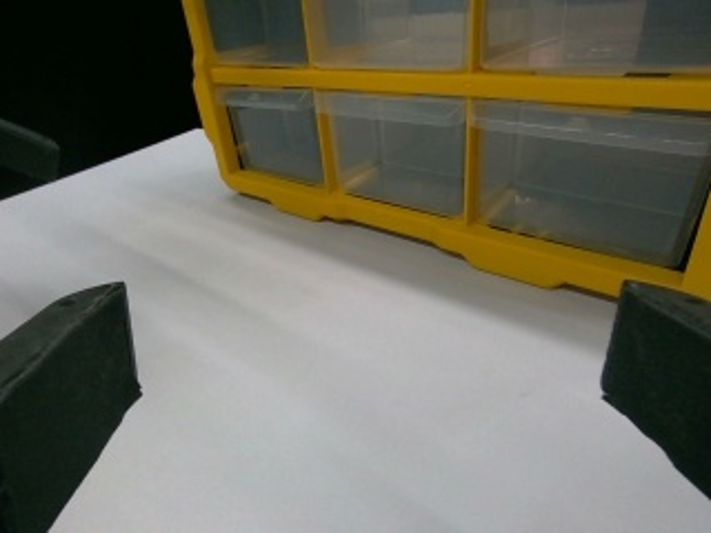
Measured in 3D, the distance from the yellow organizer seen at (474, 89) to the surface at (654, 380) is 0.22 meters.
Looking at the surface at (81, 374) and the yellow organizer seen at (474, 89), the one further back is the yellow organizer seen at (474, 89).
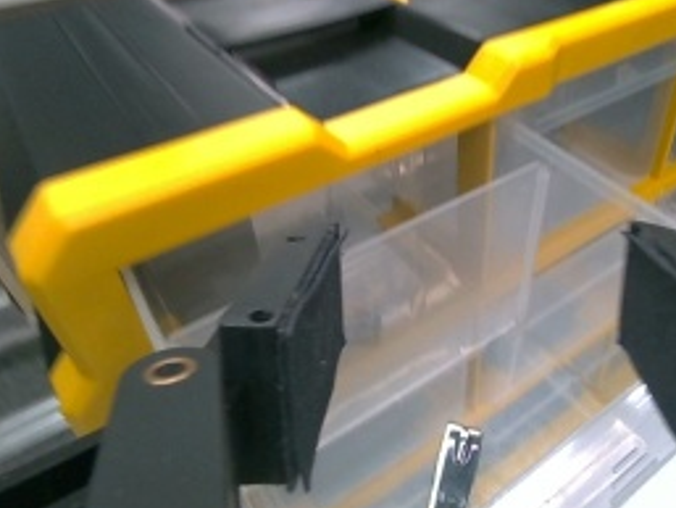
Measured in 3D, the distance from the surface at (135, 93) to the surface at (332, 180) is 0.06 meters.
